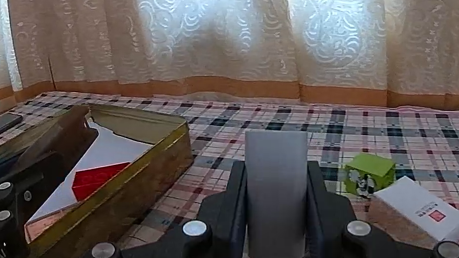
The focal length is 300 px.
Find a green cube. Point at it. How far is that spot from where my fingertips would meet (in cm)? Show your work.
Where the fingertips would meet: at (275, 175), depth ~ 12.9 cm
Green cube: at (368, 175), depth ~ 25.6 cm
Ahead = object depth - fingertip depth = 25.6 - 12.9 = 12.7 cm
Right of the fingertips ~ 8.5 cm
Down from the fingertips ~ 3.9 cm
Straight-line distance = sqrt(ahead**2 + right**2 + down**2) = sqrt(12.7**2 + 8.5**2 + 3.9**2) = 15.8 cm
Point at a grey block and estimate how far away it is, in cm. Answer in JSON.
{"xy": [274, 191], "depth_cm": 9.9}
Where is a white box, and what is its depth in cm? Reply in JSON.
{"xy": [417, 213], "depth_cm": 20.3}
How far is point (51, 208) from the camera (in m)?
0.227
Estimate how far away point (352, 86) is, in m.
0.476
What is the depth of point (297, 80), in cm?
50.2
